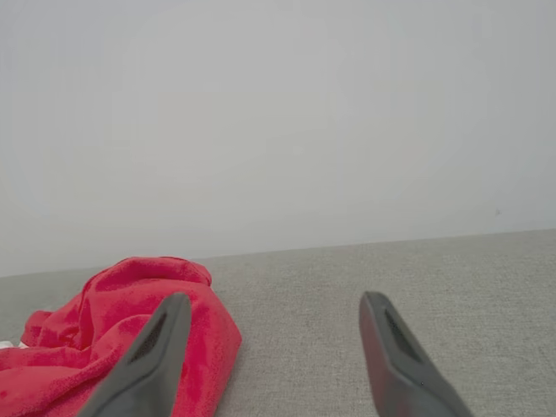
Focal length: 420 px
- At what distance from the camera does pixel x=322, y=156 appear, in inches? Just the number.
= 23.8
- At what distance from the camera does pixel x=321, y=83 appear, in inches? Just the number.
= 22.4
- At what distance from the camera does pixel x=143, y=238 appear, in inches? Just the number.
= 27.2
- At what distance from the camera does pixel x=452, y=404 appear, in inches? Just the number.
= 2.7
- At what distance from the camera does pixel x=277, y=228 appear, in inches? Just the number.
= 25.8
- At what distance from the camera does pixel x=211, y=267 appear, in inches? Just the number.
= 18.6
